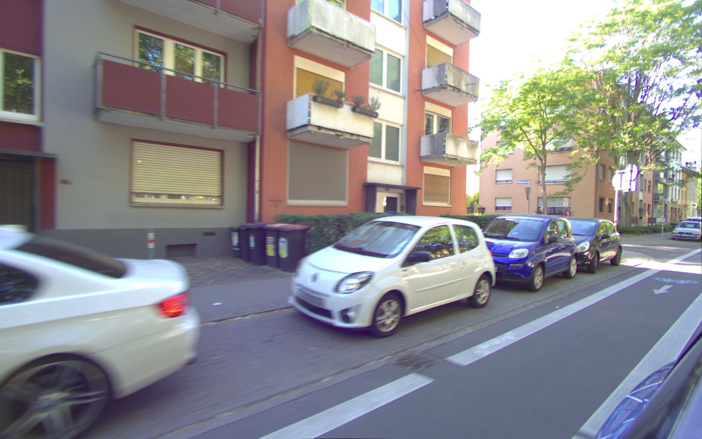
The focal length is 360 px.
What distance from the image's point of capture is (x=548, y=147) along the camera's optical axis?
103 feet

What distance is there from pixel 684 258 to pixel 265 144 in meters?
15.4

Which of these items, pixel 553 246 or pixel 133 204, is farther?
pixel 133 204

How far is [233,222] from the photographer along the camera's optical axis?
1064 centimetres

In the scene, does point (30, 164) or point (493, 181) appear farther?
point (493, 181)

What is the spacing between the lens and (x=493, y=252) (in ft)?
20.8

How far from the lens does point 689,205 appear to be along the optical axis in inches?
2477

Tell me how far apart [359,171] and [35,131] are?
9006mm

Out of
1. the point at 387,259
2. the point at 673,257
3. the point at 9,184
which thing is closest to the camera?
the point at 387,259

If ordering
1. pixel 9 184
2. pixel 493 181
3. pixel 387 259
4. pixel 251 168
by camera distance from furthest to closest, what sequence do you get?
pixel 493 181 > pixel 251 168 > pixel 9 184 > pixel 387 259

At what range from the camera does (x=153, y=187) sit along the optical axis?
9361 millimetres

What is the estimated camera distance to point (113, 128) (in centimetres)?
865

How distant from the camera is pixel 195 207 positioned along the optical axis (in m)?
9.93

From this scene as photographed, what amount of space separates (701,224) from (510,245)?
29615mm

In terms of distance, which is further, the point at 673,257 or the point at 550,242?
the point at 673,257

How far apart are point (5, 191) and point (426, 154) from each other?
1318 cm

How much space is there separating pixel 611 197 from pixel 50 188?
41.1 metres

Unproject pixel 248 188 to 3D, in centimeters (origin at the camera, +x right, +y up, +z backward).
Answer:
(-290, 75, -1073)

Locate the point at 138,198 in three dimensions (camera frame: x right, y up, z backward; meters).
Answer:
(-5.25, 0.41, -9.17)

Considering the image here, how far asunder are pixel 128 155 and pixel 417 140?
420 inches

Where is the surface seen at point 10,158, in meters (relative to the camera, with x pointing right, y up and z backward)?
(-7.11, 1.16, -7.68)

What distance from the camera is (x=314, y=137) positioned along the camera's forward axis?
11.5m

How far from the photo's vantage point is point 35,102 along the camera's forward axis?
7879 mm
